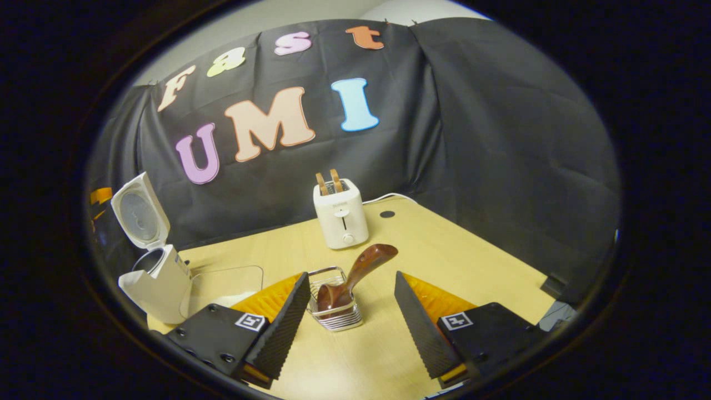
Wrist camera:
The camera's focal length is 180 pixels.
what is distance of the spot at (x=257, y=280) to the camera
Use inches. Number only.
15.3
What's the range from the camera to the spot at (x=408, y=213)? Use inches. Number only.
24.8
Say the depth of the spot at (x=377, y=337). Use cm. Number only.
21.5
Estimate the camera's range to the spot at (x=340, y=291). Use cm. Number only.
21.9
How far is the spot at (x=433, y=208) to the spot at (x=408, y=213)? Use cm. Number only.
34.9
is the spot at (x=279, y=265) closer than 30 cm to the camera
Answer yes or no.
No
